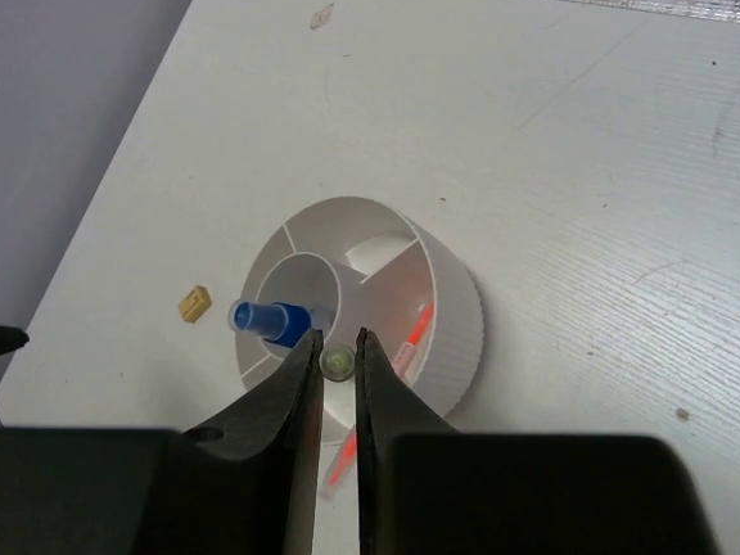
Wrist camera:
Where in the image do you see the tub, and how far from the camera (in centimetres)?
(447, 332), 26.8 cm

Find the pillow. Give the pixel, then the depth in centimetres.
Not visible.

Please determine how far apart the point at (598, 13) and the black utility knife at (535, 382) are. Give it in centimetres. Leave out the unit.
Not found.

